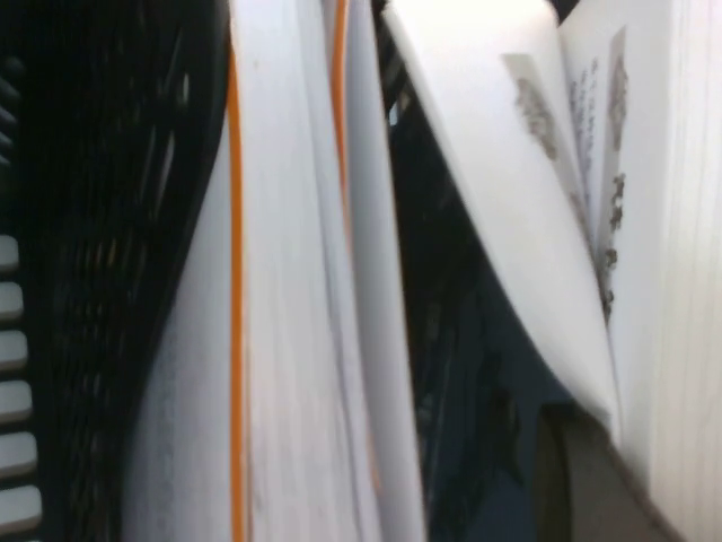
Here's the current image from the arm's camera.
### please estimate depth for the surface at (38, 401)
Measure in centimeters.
29.3

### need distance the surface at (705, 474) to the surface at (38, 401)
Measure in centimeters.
27.0

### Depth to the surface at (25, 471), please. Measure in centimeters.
28.6

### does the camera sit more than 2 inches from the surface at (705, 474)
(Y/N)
Y

